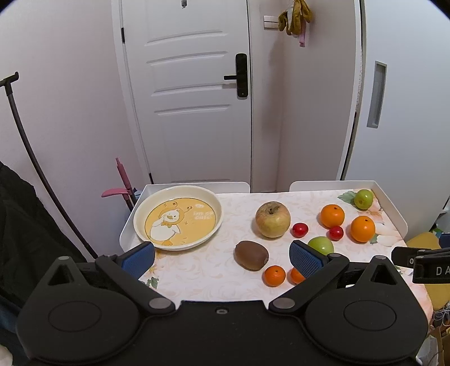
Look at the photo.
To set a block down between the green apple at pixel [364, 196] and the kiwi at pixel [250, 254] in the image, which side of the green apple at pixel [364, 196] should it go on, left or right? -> Left.
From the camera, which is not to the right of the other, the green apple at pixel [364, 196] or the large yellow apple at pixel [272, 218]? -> The large yellow apple.
